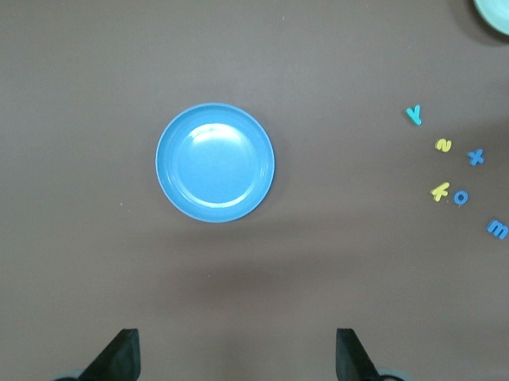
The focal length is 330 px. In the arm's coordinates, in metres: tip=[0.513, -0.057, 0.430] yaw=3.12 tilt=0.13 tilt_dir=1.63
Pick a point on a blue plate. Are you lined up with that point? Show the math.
Blue plate: at (214, 152)
Where the gripper would land: (251, 194)
Error right in the image ≈ -0.062 m
Error up in the image ≈ 0.072 m
Image right, in the arm's axes = (cos(yaw), sin(yaw)) = (cos(3.12), sin(3.12)) = (-1.000, 0.022)
Image up, in the arm's axes = (-sin(yaw), cos(yaw)) = (-0.022, -1.000)
Move = error right * image right + error up * image up = -0.062 * (-1.000, 0.022) + 0.072 * (-0.022, -1.000) = (0.060, -0.073) m
Target = tip + move = (0.513, -0.057) + (0.060, -0.073) = (0.573, -0.130) m
Distance to move = sqrt(0.060^2 + (-0.073)^2) = 0.094 m
Lined up (within 0.02 m)? 0.094 >= 0.02, so no
